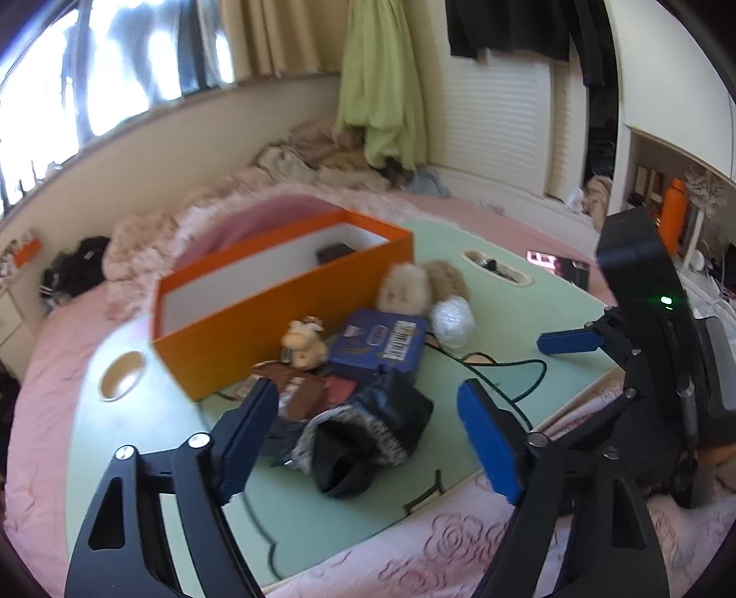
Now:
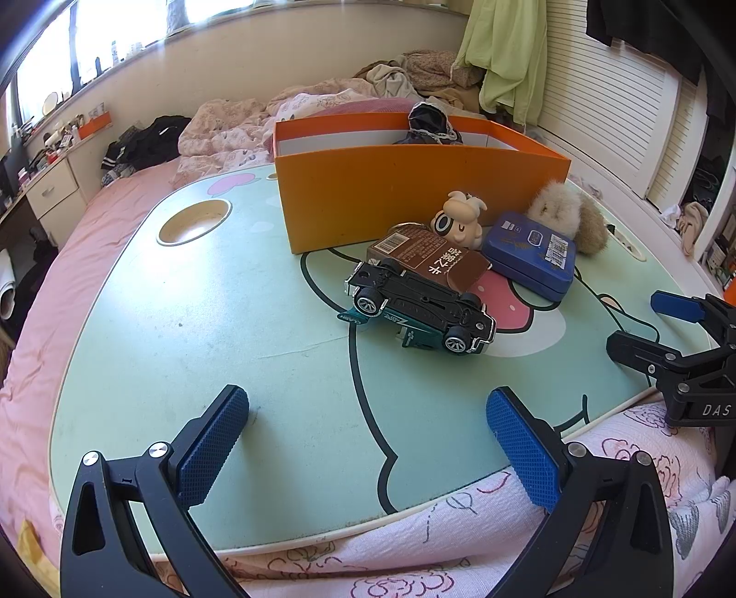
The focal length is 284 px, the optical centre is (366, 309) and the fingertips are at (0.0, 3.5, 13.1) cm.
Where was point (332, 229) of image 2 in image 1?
[213, 378]
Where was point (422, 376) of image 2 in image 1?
[286, 484]
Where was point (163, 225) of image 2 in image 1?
[102, 379]
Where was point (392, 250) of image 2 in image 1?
[247, 393]
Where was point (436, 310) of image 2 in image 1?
[275, 443]
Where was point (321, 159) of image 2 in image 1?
[184, 335]
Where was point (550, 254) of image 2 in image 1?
[390, 348]
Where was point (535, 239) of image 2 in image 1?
[375, 337]
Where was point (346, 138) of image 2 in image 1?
[218, 277]
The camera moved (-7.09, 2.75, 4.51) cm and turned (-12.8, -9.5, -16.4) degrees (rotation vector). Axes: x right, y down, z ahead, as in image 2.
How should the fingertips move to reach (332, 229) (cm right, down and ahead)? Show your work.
Match in image 1: (213, 378)
Lens distortion: too large to triangulate
Depth by eye ≈ 17.2 cm
Right of the camera ≈ -2.1 cm
Down from the camera ≈ -5.0 cm
Offset = (right, down, depth) − fingertips = (-2.1, -5.0, 17.2) − (0.0, 3.5, 13.1) = (-2.1, -8.5, 4.1) cm
Would the fingertips close on that exact spot? no
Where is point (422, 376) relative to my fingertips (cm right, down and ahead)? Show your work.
Match in image 1: (286, 484)
Lens distortion: too large to triangulate
Depth by eye ≈ 12.4 cm
Right of the camera = (x − centre x) × depth / focal length = (422 − 366) × 12.4 / 284 = 2.4 cm
Down from the camera = (y − centre y) × depth / focal length = (376 − 309) × 12.4 / 284 = 2.9 cm
Offset = (right, down, depth) − fingertips = (2.4, 2.9, 12.4) − (0.0, 3.5, 13.1) = (2.4, -0.6, -0.7) cm
Would the fingertips close on that exact spot? maybe
